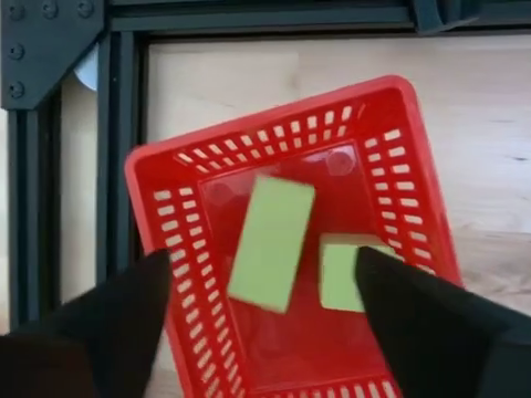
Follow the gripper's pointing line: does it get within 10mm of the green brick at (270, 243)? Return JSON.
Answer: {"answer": false}
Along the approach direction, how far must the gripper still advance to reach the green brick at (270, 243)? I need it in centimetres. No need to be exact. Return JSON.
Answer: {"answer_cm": 6}
